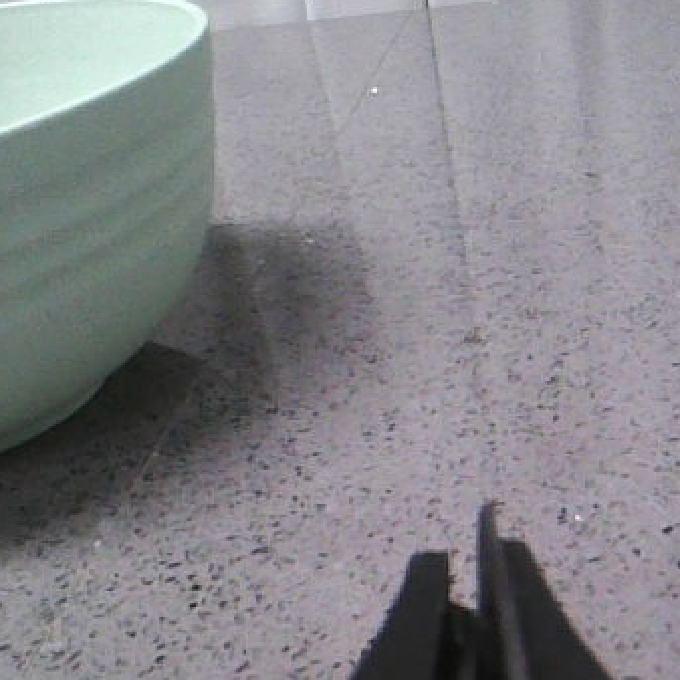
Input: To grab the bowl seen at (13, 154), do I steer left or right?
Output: Left.
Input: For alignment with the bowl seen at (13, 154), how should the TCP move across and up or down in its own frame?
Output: Left by 0.094 m, then up by 0.037 m.
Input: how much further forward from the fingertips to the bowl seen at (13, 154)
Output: 0.108 m.
